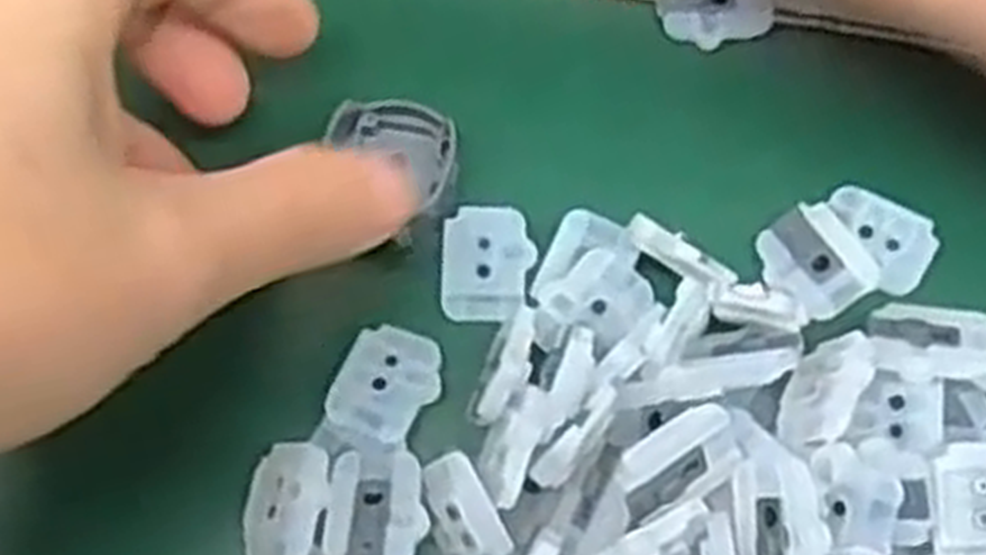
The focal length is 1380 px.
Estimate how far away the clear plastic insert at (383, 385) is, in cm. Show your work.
Edge pixels: (407, 330), (367, 438)
Actual span ≈ 2.1 cm
Span in the image = √((407 − 367)² + (438 − 330)²) = 115 px
Distance = focal length × actual span ÷ span in the image = 1380 × 2.1 ÷ 115 = 25.2 cm
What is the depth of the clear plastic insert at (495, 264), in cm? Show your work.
Edge pixels: (489, 206), (489, 321)
Actual span ≈ 2.2 cm
Span in the image = 321 − 206 = 115 px
Distance = focal length × actual span ÷ span in the image = 1380 × 2.2 ÷ 115 = 26.4 cm
